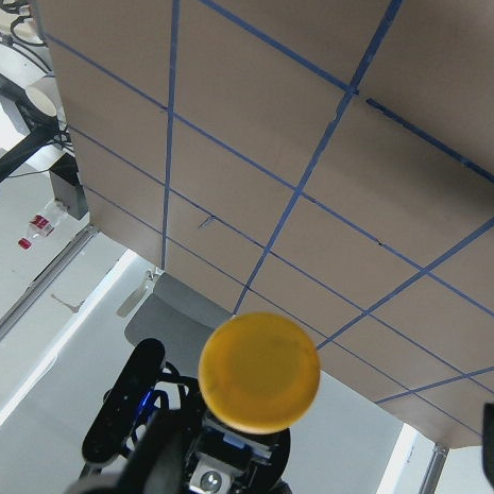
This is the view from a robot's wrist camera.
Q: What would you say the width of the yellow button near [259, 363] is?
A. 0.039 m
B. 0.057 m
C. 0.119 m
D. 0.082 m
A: A.
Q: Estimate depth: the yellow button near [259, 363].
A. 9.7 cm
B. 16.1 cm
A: B.
